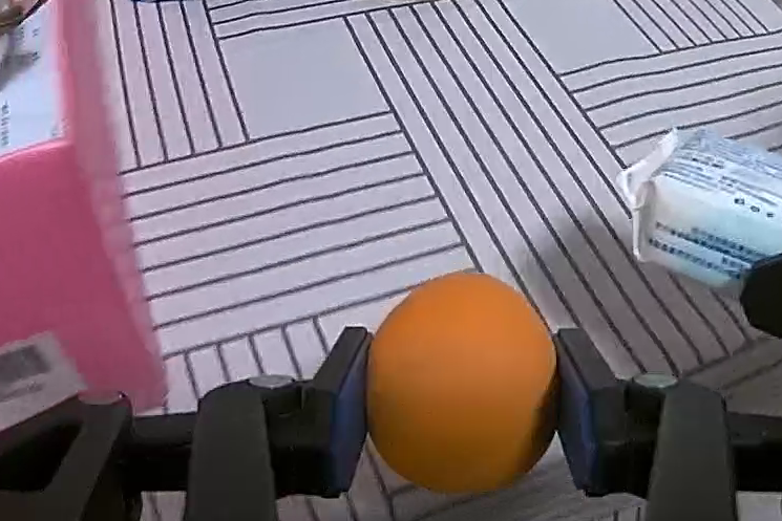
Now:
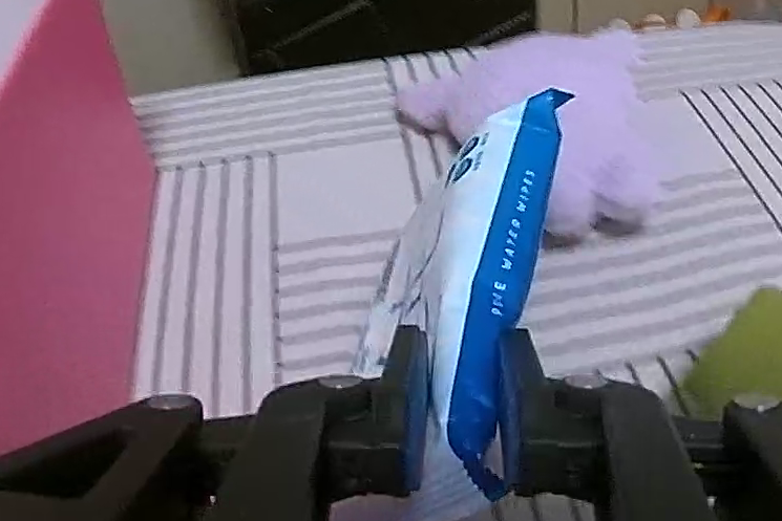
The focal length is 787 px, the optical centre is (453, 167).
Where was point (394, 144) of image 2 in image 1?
out of view
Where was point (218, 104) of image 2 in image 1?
out of view
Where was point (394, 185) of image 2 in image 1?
out of view
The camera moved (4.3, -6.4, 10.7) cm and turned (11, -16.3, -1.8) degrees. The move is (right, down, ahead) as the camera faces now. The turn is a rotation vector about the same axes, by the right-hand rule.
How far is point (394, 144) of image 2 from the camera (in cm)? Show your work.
Same point in image 1: out of view, so can't triangulate
Estimated depth ≈ 31.5 cm
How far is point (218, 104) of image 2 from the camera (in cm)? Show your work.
Same point in image 1: out of view, so can't triangulate
Estimated depth ≈ 34.5 cm
